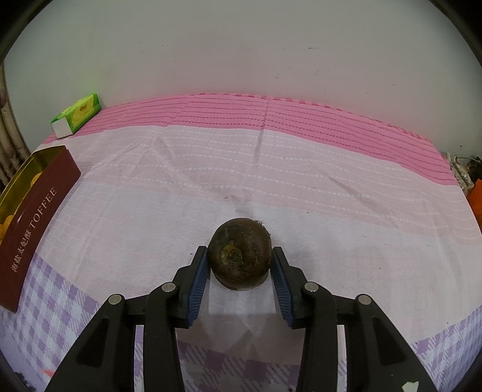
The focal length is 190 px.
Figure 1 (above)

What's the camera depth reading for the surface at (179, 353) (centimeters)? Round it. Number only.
8
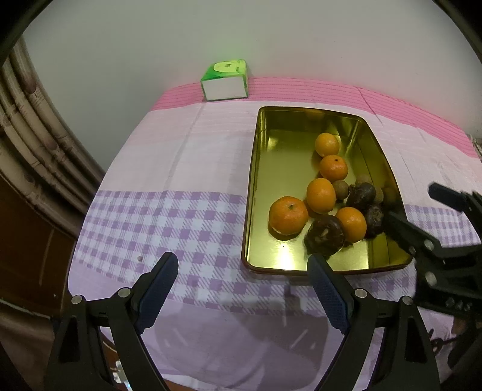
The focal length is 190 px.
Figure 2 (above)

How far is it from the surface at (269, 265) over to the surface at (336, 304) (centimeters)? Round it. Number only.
12
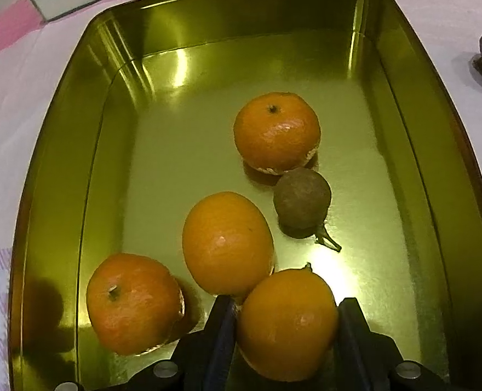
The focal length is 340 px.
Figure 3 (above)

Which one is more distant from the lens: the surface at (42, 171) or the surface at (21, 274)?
surface at (42, 171)
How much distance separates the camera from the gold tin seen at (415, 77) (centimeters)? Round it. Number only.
13
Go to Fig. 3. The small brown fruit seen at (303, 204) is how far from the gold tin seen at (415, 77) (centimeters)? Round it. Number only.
8
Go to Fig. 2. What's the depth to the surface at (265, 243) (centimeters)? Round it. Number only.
20
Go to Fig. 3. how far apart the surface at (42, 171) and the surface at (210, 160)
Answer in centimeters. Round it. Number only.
8
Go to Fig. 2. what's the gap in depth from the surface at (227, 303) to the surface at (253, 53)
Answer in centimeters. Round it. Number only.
19
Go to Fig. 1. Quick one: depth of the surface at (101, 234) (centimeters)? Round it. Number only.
13
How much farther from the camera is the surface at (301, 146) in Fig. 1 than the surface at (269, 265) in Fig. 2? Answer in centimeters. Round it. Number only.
3
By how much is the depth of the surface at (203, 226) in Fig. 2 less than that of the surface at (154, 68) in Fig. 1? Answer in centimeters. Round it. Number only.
8
